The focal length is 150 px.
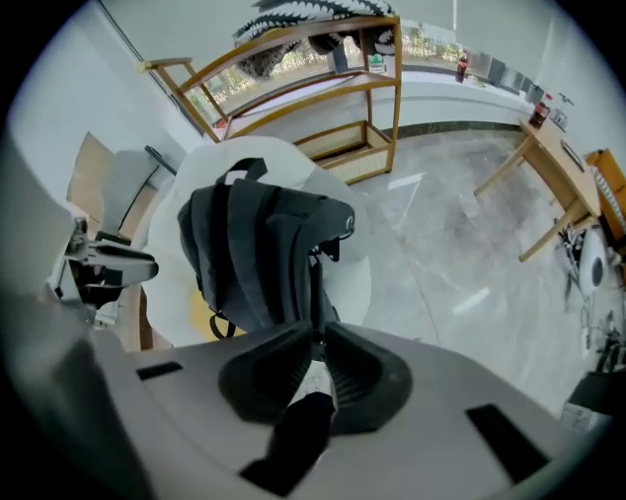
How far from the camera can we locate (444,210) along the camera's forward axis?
0.551 m

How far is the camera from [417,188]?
0.622 m

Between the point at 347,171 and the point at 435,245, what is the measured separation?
513 mm

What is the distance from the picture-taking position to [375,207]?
2.147 feet

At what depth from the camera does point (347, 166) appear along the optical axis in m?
0.605

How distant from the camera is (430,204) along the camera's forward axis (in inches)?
22.89

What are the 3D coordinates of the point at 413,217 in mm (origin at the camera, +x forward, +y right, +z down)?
(589, 453, -147)

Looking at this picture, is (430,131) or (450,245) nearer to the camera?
(450,245)

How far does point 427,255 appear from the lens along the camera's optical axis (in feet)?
1.718

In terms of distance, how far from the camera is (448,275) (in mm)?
473

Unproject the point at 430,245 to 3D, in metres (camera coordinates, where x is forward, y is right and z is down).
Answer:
(0.532, 0.499, -0.020)

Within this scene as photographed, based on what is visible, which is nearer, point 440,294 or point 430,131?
point 440,294

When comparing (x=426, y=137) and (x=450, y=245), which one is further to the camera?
(x=426, y=137)

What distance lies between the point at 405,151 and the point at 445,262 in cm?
68.4

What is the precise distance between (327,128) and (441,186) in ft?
2.214

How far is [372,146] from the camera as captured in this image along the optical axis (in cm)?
68.0

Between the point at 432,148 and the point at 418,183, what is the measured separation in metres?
0.366

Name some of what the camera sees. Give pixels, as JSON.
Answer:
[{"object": "thin strap", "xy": [315, 304]}]
